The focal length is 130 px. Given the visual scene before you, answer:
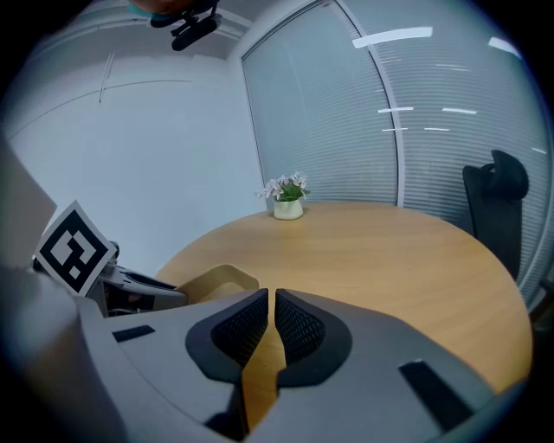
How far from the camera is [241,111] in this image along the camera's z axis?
3.208ft

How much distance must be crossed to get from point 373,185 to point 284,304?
806 mm

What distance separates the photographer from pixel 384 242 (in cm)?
27.3

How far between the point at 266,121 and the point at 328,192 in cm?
76.7

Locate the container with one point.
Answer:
(209, 281)

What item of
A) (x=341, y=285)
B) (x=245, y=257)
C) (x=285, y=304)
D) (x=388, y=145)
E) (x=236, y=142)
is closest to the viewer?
(x=285, y=304)

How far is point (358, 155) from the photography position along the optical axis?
0.620 meters

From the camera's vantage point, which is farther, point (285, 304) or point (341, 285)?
point (341, 285)

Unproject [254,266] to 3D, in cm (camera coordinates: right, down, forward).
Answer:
(-5.1, 9.9, 28.1)

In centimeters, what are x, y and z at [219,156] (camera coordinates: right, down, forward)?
(-48.6, -55.9, 98.3)

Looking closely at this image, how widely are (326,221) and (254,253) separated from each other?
287 mm

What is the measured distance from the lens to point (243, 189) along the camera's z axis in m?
1.119

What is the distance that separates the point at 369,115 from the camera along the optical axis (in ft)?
1.612

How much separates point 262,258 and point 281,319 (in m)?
0.226

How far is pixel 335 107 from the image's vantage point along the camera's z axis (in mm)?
580

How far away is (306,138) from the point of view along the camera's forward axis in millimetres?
773

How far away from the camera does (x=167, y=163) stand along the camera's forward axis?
0.763 meters

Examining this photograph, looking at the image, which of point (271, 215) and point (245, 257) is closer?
point (245, 257)
